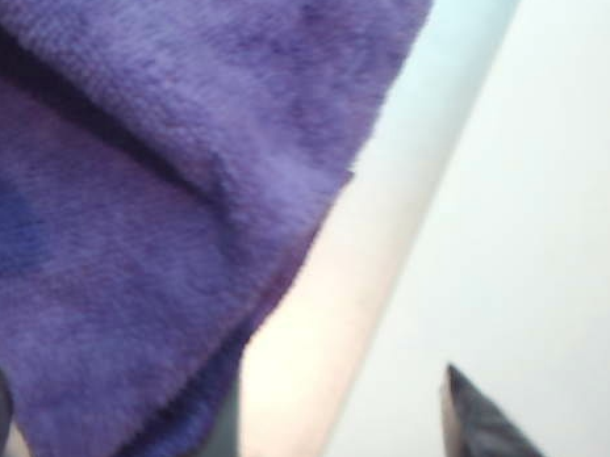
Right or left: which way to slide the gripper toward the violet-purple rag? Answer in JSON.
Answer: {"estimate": "left"}
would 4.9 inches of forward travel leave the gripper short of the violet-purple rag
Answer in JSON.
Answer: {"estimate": false}
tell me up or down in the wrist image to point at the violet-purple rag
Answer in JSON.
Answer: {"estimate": "up"}
